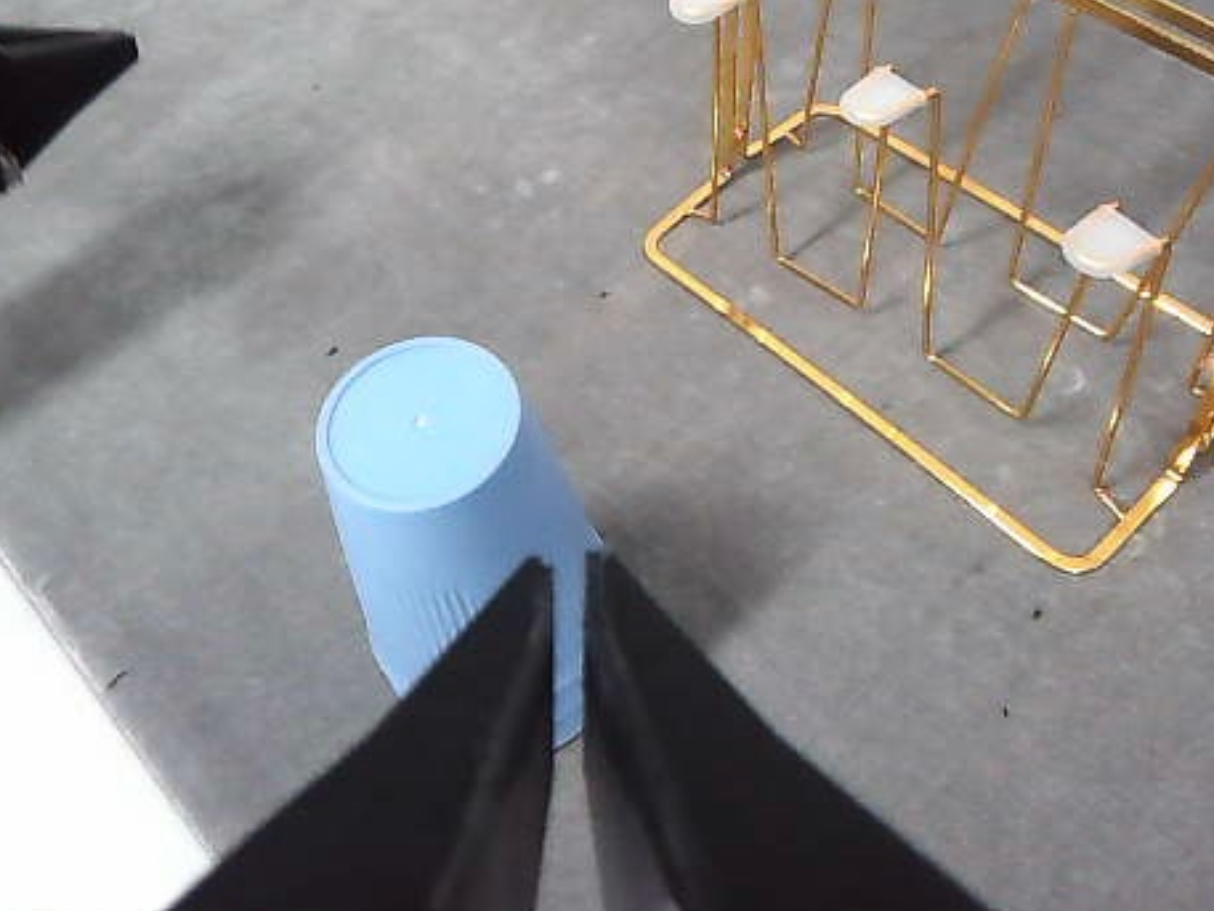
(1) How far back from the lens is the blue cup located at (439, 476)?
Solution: 31.3 cm
